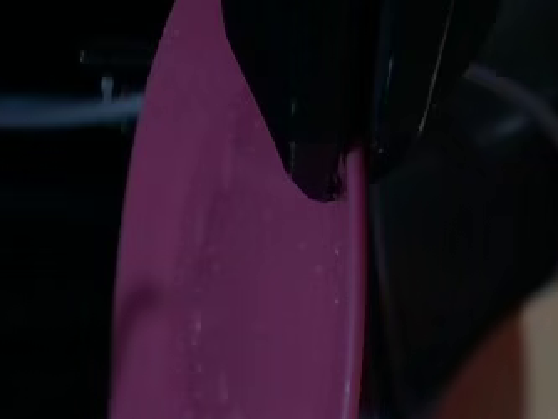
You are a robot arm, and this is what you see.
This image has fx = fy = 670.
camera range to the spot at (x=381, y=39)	0.073 m.
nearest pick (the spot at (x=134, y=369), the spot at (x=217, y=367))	The spot at (x=217, y=367).
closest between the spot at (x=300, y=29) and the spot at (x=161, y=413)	The spot at (x=300, y=29).
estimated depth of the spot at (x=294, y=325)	0.154 m.
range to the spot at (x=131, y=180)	0.267 m.
